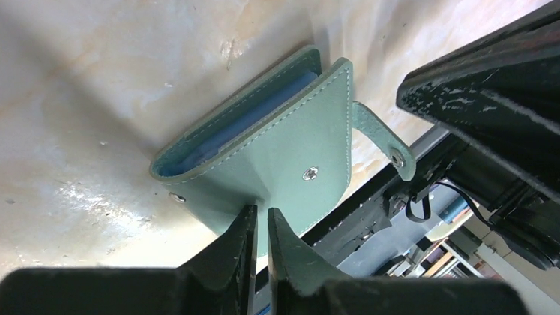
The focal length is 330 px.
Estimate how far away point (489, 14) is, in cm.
19.1
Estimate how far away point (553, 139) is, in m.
0.105
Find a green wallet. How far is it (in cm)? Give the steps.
Location: (279, 167)
Endpoints: (199, 219), (365, 107)
Apparent size = √((365 − 199)² + (219 − 107)²) = 200 px
Real size ≈ 8.7 cm
Distance = focal length × real size ÷ apparent size = 330 × 8.7 ÷ 200 = 14.4 cm
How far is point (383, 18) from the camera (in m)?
0.134
